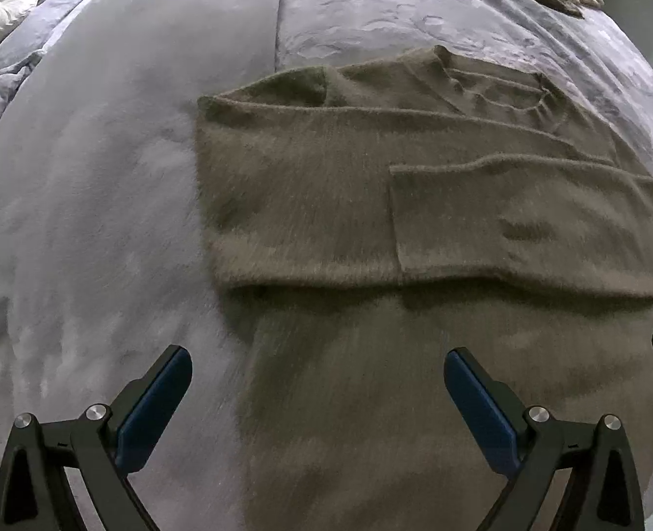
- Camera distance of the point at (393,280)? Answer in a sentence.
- It's roughly 182 millimeters from the lens.
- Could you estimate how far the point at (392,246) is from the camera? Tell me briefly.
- Around 187 millimeters.
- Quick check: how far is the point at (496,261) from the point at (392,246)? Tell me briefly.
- 75 millimeters or so.
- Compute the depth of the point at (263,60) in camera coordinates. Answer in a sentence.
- The depth is 219 millimeters.
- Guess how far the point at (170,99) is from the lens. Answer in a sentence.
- That's 193 millimeters.
